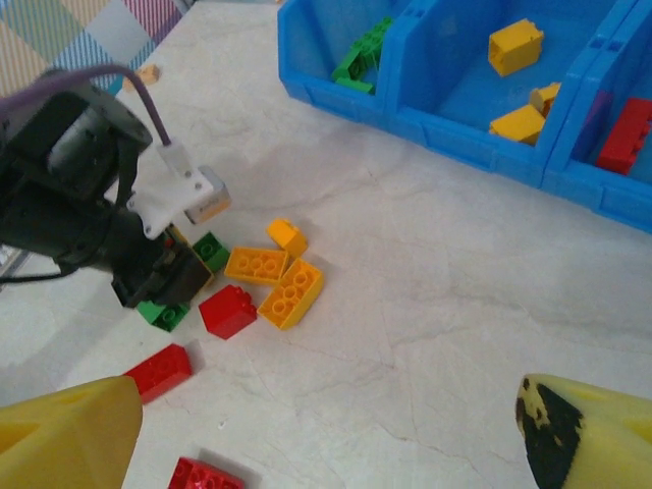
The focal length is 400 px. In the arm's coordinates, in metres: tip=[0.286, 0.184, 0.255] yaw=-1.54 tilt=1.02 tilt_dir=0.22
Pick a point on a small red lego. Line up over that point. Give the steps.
Small red lego: pixel (229, 311)
Going straight down, the gripper lands at: (424, 453)
Gap right in the picture ~ -0.157 m
Gap up in the picture ~ 0.119 m
Picture right, in the arm's axes = (cos(yaw), sin(yaw)) = (cos(-1.54), sin(-1.54)) = (0.031, -1.000)
Picture up, in the arm's axes = (-sin(yaw), cos(yaw)) = (1.000, 0.031)
Move = gap right * picture right + gap up * picture up = -0.157 * (0.031, -1.000) + 0.119 * (1.000, 0.031) = (0.114, 0.161) m
New position = tip + move = (0.286, 0.184) + (0.114, 0.161) = (0.400, 0.345) m
Distance to move = sqrt(0.114**2 + 0.161**2) = 0.197 m
Lined up before the move (within 0.02 m)? 0.197 >= 0.02, so no
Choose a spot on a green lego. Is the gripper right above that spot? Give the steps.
Green lego: pixel (209, 249)
Going straight down, the gripper lands at: (424, 453)
Gap right in the picture ~ -0.194 m
Gap up in the picture ~ 0.194 m
Picture right, in the arm's axes = (cos(yaw), sin(yaw)) = (cos(-1.54), sin(-1.54)) = (0.031, -1.000)
Picture up, in the arm's axes = (-sin(yaw), cos(yaw)) = (1.000, 0.031)
Move = gap right * picture right + gap up * picture up = -0.194 * (0.031, -1.000) + 0.194 * (1.000, 0.031) = (0.188, 0.200) m
New position = tip + move = (0.286, 0.184) + (0.188, 0.200) = (0.474, 0.384) m
Distance to move = sqrt(0.188**2 + 0.200**2) = 0.274 m
Lined up (within 0.02 m)? 0.274 >= 0.02, so no
